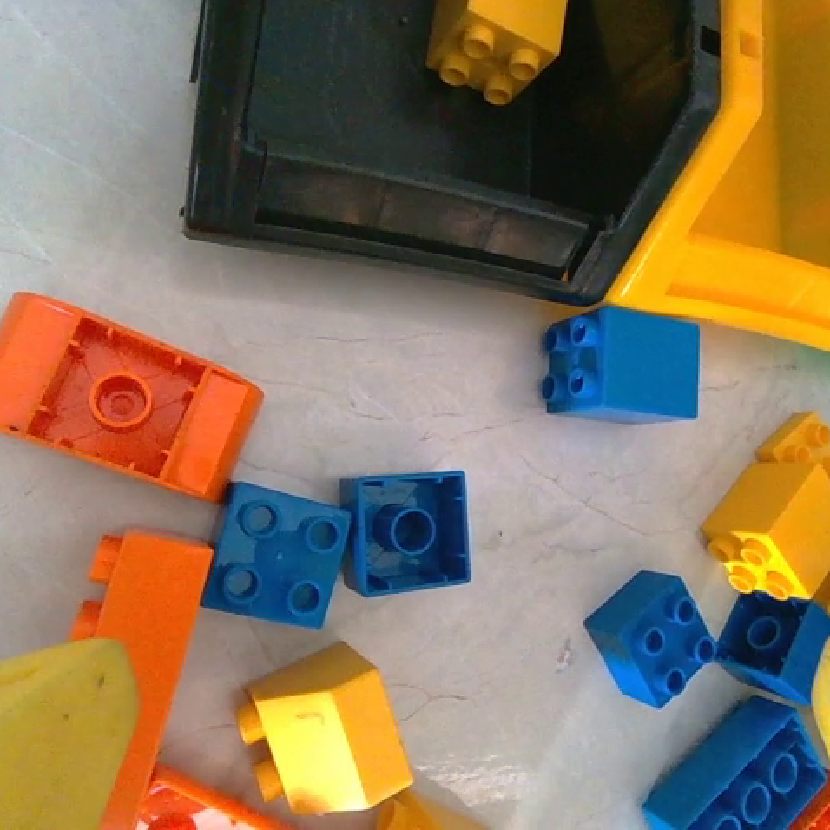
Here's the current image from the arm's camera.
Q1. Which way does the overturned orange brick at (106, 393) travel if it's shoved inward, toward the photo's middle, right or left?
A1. Right.

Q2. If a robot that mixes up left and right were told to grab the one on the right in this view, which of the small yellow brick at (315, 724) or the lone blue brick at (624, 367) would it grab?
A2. The small yellow brick.

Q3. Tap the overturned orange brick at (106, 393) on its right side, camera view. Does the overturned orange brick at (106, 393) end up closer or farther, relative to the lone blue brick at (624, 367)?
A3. Farther.

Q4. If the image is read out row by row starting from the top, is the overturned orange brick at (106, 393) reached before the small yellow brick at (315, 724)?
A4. Yes.

